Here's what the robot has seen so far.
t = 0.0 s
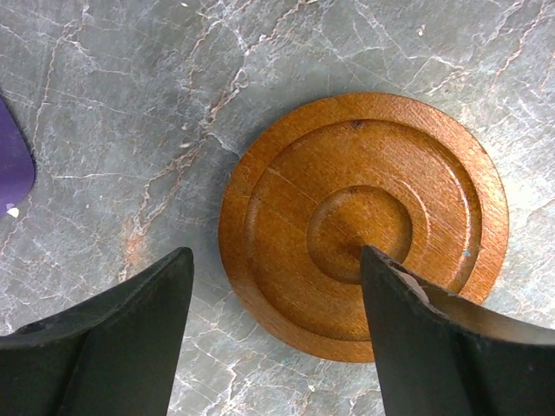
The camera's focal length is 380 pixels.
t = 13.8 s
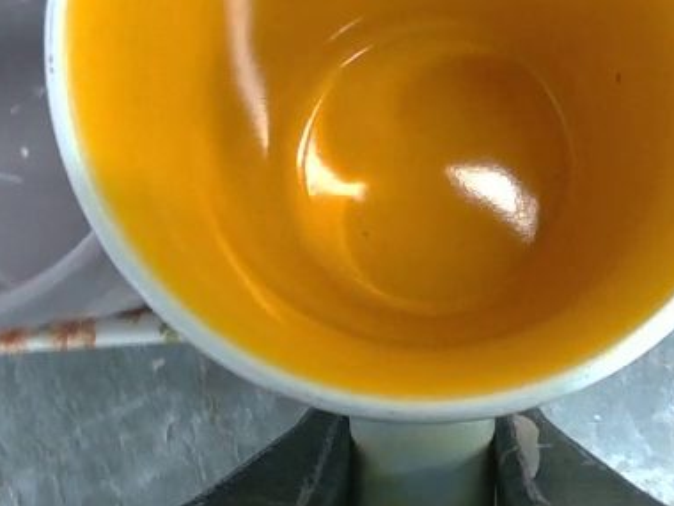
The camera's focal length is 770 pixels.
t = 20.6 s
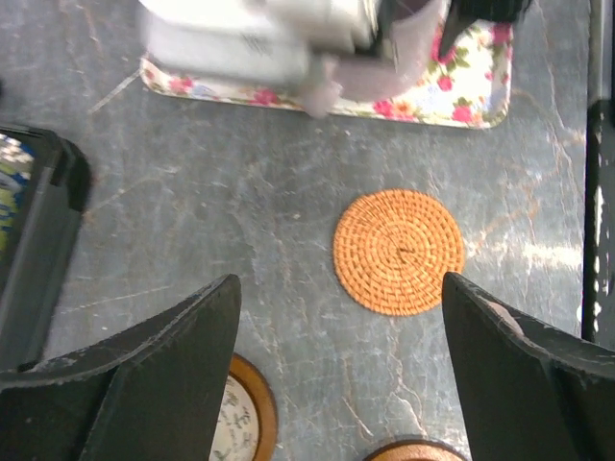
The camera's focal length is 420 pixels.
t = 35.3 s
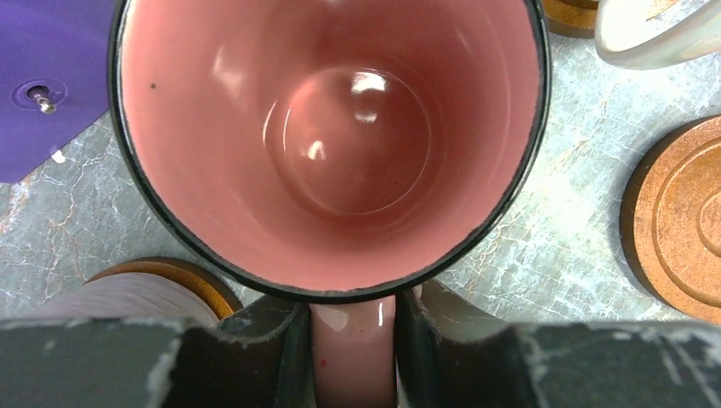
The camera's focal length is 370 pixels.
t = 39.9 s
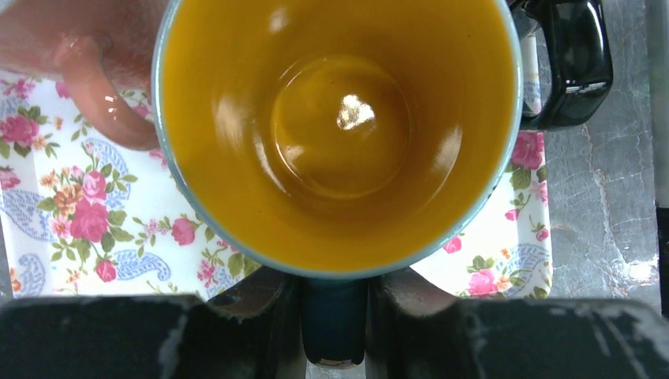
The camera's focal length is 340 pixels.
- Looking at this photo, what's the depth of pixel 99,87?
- 11.0 centimeters
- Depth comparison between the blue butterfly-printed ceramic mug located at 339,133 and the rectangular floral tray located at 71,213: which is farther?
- the rectangular floral tray
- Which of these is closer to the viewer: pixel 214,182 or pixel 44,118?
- pixel 214,182
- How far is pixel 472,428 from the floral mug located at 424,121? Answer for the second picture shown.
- 6.5 centimeters
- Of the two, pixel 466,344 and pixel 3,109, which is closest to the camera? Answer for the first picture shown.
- pixel 466,344
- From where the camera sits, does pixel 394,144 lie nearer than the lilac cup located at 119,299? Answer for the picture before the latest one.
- yep
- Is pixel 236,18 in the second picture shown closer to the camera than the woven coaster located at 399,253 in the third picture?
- yep
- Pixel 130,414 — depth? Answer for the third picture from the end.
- 7.6 centimeters
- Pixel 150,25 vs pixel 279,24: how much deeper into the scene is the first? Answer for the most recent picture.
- 3.0 centimeters
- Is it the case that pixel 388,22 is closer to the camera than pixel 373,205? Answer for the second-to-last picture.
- yep
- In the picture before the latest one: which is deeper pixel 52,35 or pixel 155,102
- pixel 52,35
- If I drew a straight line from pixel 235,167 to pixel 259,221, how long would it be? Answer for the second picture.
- 1.0 centimeters
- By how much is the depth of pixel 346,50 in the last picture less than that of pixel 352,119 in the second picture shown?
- 3.0 centimeters
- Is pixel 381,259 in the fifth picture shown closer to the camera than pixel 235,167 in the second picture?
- yep
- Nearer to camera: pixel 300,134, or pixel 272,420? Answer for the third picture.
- pixel 272,420
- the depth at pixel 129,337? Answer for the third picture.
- 9.4 centimeters
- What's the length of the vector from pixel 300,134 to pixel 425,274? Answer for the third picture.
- 15.0 centimeters
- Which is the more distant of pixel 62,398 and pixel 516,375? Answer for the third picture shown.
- pixel 516,375
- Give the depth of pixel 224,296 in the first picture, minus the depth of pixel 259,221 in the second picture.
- 3.6 centimeters
